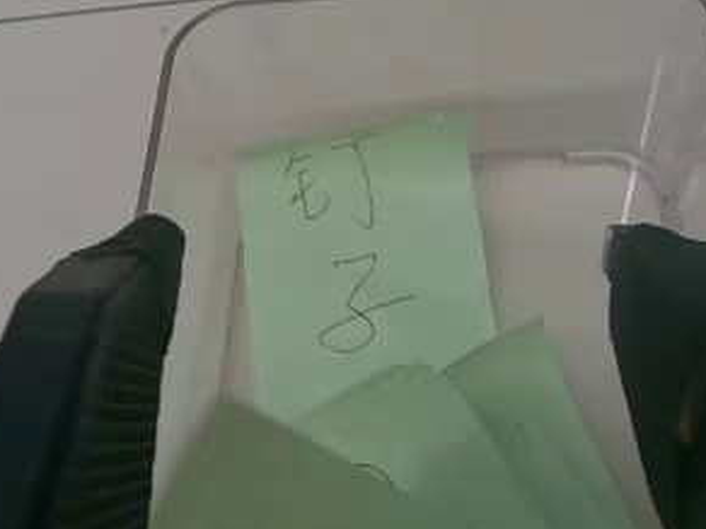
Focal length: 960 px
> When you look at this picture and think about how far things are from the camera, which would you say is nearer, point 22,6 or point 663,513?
point 663,513
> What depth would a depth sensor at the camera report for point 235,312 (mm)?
200
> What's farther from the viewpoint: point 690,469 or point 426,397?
point 426,397
